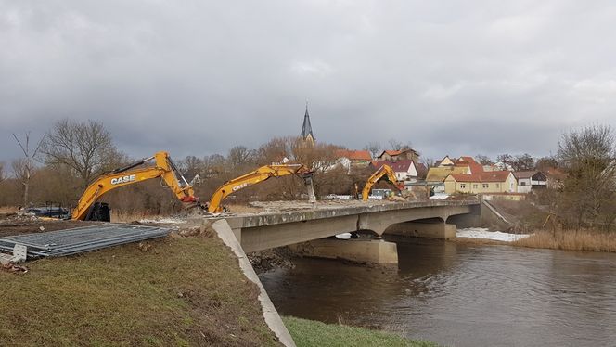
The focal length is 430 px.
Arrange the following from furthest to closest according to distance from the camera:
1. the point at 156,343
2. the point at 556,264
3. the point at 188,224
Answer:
the point at 556,264, the point at 188,224, the point at 156,343

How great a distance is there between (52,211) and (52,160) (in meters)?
13.5

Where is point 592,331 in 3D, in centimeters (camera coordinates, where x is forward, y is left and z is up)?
(1511, -1005, -559)

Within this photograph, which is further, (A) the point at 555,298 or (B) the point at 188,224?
(A) the point at 555,298

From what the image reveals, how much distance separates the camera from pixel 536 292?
68.7ft

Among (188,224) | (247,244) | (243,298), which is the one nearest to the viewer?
(243,298)

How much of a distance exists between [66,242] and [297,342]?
5.48 m

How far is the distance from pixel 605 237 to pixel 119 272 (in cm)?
3967

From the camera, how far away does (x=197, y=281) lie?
931cm

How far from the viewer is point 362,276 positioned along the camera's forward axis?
25.3 m

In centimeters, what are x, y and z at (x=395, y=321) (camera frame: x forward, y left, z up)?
(1620, -332, -561)

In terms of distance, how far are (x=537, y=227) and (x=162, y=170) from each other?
39.8 metres

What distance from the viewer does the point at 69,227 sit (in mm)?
12305

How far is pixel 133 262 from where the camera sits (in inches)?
358

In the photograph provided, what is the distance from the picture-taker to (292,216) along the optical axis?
70.4ft

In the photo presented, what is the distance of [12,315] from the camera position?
210 inches

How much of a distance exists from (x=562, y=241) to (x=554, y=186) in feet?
44.0

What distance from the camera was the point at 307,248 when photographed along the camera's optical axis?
1232 inches

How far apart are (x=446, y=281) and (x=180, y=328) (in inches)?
805

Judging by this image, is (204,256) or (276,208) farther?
(276,208)

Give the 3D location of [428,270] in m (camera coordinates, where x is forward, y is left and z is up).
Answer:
(27.92, -7.85, -6.34)

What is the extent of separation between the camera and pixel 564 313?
17.4 m

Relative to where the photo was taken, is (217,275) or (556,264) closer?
(217,275)
